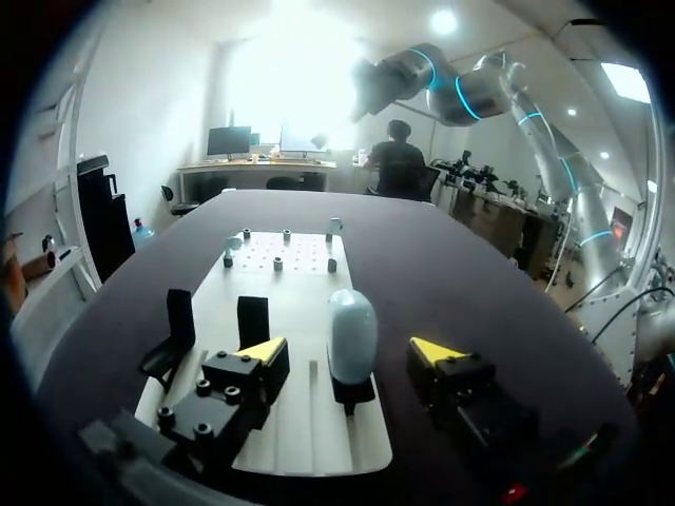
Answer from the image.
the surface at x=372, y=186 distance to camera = 2.210 m
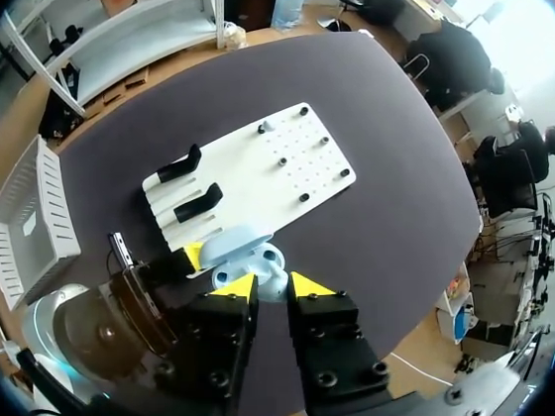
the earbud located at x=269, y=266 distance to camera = 0.132 m
